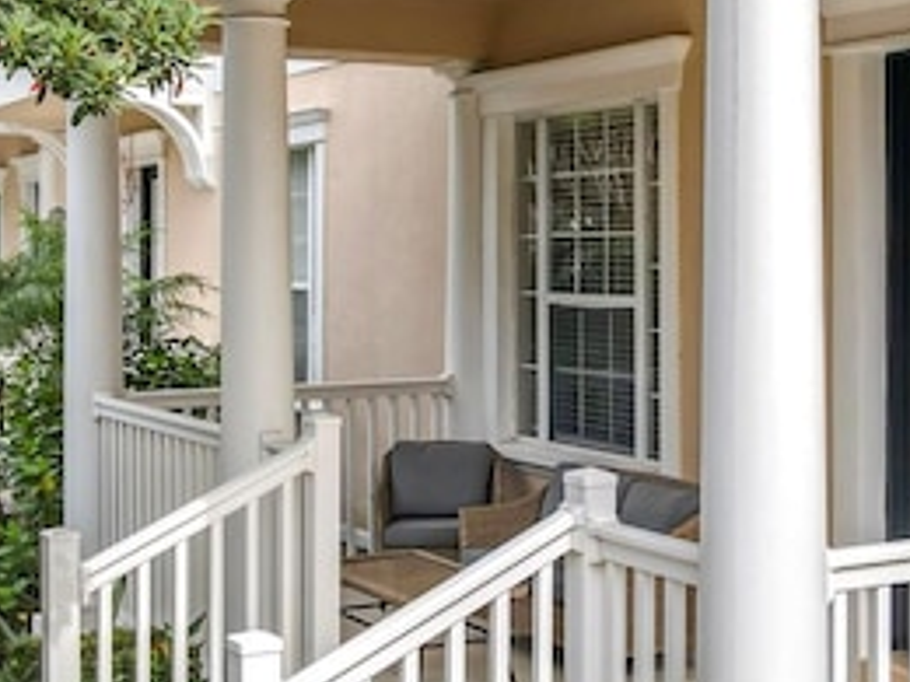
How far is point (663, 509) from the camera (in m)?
5.820
